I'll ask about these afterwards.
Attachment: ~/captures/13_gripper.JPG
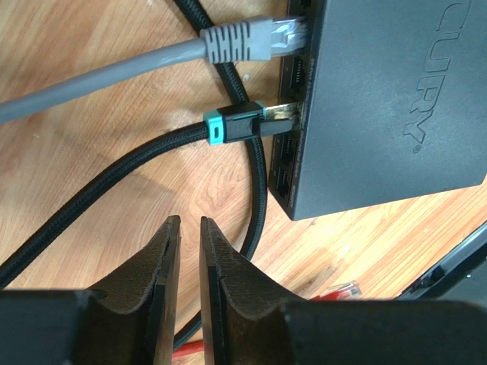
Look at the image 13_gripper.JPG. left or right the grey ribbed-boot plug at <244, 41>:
right
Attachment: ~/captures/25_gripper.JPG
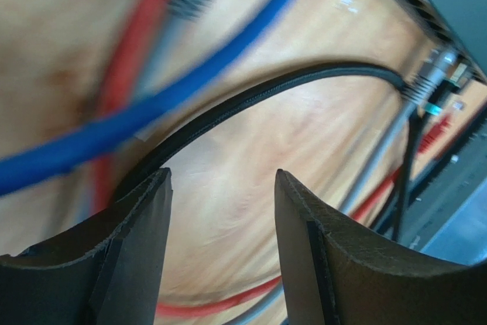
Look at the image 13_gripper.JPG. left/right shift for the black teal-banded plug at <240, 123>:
0.019 m to the right
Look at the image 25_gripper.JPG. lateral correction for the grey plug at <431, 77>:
right
